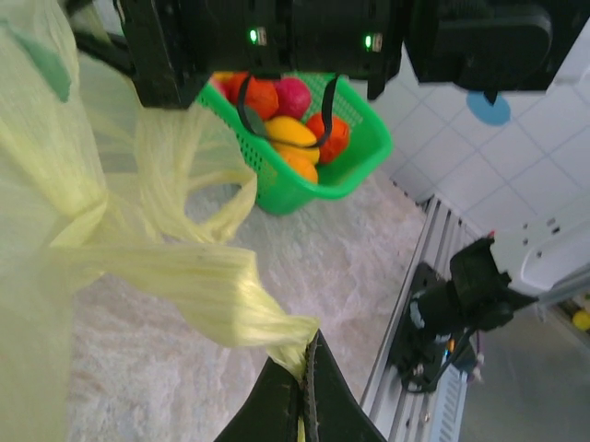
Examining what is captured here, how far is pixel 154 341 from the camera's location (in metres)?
0.300

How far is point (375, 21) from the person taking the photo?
16.8 cm

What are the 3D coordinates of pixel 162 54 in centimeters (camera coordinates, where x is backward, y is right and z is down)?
(-17.0, -6.2, -8.0)

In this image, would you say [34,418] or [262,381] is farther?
[34,418]

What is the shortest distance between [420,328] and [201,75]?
404mm

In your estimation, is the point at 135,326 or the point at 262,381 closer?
the point at 262,381

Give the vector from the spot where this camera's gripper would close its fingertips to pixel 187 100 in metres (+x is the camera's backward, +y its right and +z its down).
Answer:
(-0.101, -0.060, -0.100)

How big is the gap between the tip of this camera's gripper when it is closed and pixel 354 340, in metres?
0.340

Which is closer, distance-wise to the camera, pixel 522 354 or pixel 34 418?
pixel 34 418

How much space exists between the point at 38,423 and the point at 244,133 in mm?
285

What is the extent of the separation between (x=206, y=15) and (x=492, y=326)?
41.0cm

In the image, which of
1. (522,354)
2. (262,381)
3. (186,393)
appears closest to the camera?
(262,381)

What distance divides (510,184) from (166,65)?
2.193 feet

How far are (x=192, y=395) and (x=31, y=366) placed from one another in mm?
117

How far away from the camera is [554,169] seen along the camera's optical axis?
2.024ft

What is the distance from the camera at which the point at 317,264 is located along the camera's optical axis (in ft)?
1.475

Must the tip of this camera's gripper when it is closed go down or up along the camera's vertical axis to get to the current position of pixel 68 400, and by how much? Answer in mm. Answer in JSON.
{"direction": "down", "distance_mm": 91}

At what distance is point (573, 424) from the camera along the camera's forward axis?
548 mm

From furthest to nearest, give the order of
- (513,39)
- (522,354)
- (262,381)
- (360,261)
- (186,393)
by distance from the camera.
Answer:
(522,354)
(360,261)
(186,393)
(513,39)
(262,381)

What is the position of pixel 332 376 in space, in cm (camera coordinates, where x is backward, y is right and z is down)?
(-6.7, 0.7, 2.9)

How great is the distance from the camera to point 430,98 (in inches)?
25.34

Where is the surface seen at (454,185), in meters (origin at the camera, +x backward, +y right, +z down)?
(-0.705, 0.314, -0.073)

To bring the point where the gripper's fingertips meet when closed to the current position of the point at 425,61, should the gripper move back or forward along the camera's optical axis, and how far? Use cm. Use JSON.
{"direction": "forward", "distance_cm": 7.4}

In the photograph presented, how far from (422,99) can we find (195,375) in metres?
0.585

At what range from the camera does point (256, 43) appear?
0.182 m

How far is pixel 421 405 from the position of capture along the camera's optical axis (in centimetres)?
41.1

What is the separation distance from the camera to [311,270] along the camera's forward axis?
0.438m
